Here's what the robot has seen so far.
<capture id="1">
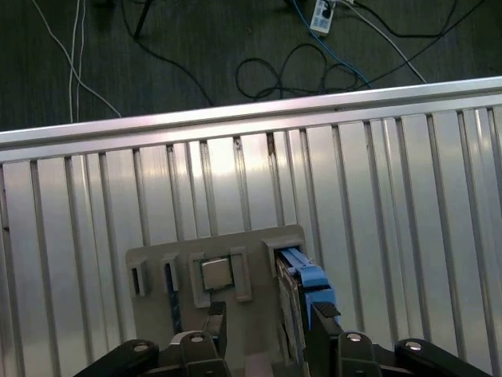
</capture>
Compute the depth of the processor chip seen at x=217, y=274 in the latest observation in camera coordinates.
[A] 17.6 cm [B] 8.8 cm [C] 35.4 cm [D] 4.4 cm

[C] 35.4 cm

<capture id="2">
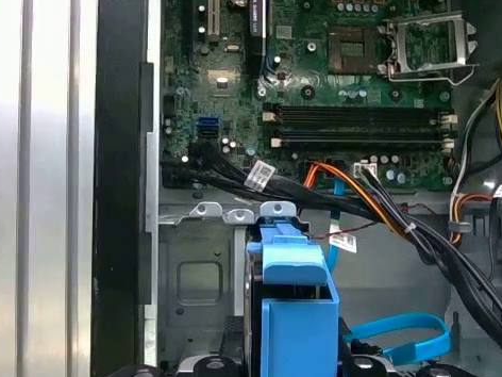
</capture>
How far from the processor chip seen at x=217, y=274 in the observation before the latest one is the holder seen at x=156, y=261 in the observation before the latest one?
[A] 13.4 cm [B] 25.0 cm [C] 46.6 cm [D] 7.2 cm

[D] 7.2 cm

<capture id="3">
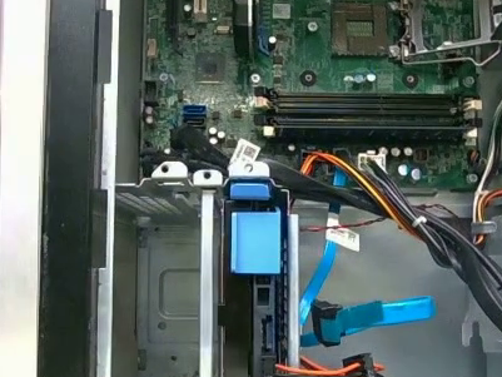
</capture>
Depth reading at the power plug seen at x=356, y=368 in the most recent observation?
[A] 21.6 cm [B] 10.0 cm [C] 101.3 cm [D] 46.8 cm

[A] 21.6 cm

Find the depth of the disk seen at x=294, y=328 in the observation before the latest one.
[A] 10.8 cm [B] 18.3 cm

[A] 10.8 cm

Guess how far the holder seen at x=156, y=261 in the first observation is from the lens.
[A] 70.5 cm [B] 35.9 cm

[B] 35.9 cm

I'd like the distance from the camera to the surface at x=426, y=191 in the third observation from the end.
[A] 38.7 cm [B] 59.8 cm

[A] 38.7 cm

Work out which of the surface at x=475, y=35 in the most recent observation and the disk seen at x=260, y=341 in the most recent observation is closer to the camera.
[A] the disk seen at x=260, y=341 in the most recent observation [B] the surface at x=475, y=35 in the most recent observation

[A] the disk seen at x=260, y=341 in the most recent observation

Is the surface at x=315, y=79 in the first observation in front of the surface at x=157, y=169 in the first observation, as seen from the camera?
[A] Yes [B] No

[B] No

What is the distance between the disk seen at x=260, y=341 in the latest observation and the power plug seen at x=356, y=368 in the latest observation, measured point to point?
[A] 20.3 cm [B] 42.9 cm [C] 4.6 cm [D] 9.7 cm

[C] 4.6 cm

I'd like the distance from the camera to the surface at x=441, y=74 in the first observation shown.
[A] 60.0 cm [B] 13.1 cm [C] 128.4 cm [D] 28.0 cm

[C] 128.4 cm

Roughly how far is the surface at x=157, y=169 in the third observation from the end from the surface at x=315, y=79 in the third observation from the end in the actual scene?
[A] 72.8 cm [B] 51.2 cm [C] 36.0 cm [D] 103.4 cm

[D] 103.4 cm

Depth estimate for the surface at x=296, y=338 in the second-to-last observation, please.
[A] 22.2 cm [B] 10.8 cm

[B] 10.8 cm

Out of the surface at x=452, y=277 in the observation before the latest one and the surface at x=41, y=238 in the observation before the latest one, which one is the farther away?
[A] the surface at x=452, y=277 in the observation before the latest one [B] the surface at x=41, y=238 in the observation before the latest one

[B] the surface at x=41, y=238 in the observation before the latest one

